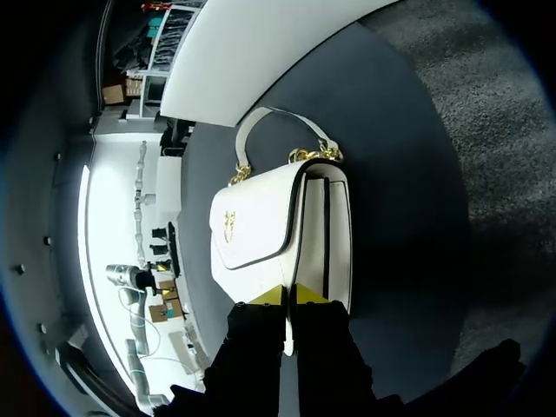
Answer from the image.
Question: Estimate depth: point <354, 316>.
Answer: approx. 13.8 centimetres

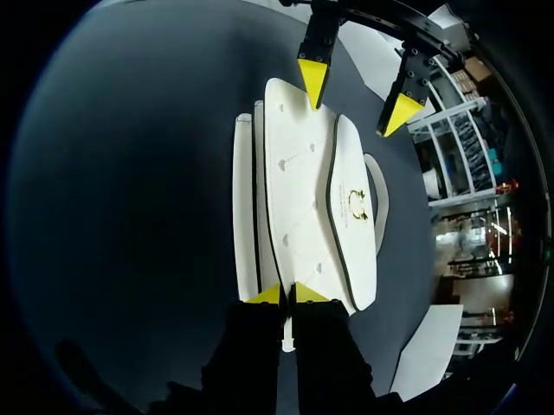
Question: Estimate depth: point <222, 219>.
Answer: approx. 14.1 centimetres

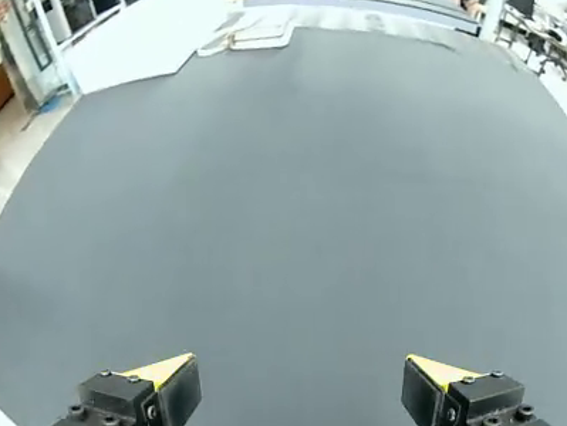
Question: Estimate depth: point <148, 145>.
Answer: approx. 47.0 centimetres

